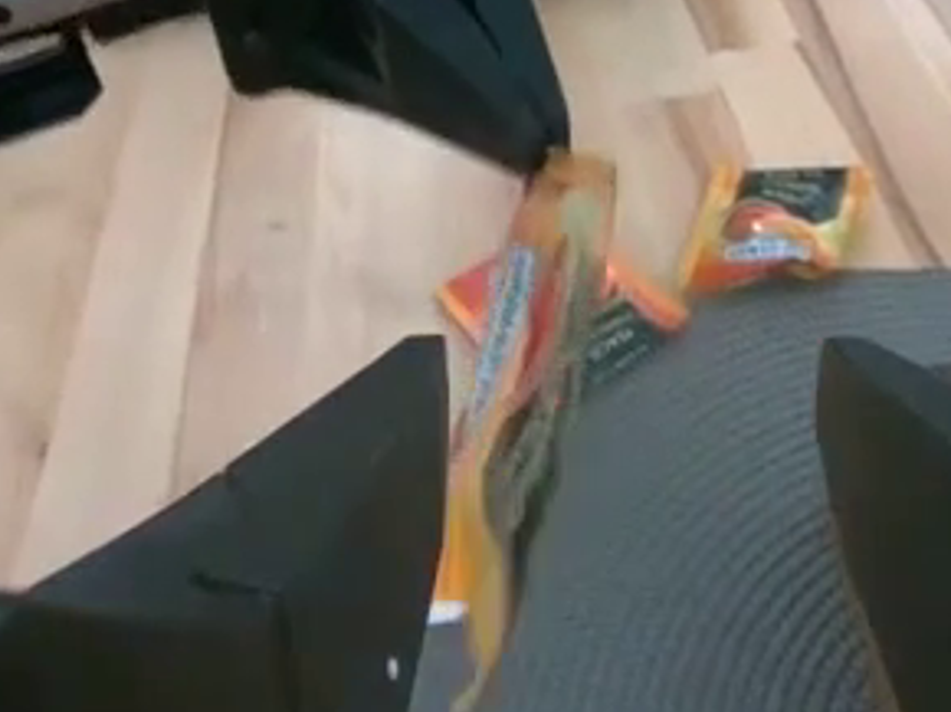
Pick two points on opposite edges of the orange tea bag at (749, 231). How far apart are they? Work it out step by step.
True size ≈ 6.0 cm
Edges: (693, 231), (854, 231)
Size in pixels = 854 − 693 = 161 px
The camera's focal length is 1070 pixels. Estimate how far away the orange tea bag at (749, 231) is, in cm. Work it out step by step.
Distance = focal length × true size ÷ size in pixels = 1070 × 6.0 ÷ 161 = 39.9 cm
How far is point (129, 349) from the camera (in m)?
0.398
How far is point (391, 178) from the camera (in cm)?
45.7
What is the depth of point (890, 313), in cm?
38.1
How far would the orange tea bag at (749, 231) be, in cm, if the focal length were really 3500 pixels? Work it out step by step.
Distance = focal length × true size ÷ size in pixels = 3500 × 6.0 ÷ 161 = 130.4 cm
